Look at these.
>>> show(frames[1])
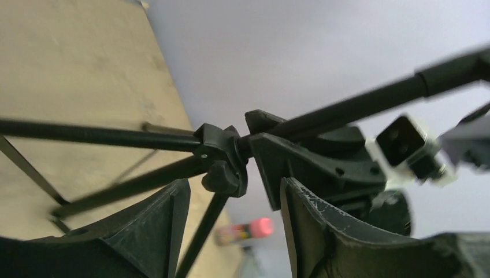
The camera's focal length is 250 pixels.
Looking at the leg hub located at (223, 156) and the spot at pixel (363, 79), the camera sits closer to the leg hub located at (223, 156).
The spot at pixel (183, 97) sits 27.0 in from the camera.
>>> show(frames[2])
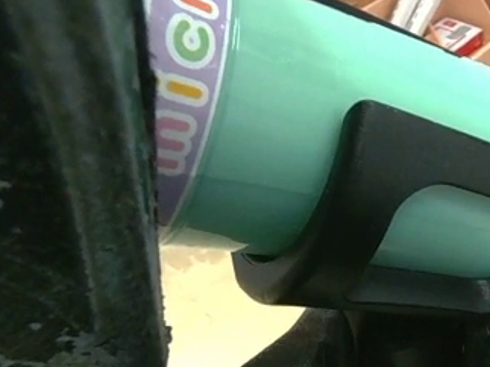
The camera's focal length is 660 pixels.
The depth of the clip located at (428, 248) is 3.3 in.
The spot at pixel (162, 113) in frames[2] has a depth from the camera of 2.6 in.
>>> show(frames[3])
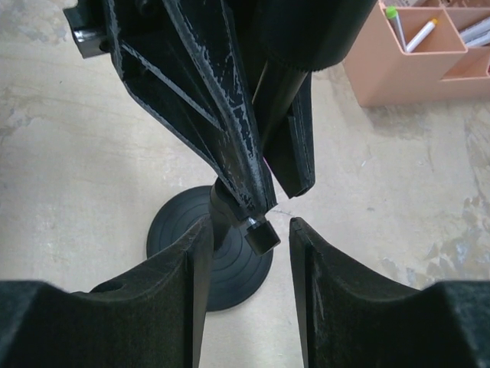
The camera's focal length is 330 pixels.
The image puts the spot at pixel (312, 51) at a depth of 3.0 in.
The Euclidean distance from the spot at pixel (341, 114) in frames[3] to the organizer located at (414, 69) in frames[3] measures 3.5 in.
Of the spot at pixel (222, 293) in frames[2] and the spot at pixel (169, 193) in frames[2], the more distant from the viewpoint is the spot at pixel (222, 293) in frames[2].
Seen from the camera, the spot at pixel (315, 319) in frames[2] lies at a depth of 4.5 in.
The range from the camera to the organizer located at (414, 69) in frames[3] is 13.6 in.
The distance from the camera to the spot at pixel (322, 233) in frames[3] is 12.9 in.
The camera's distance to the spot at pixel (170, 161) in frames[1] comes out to 20.4 in.
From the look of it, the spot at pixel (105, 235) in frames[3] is 11.6 in from the camera.
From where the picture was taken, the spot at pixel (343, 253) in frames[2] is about 3.0 in away.
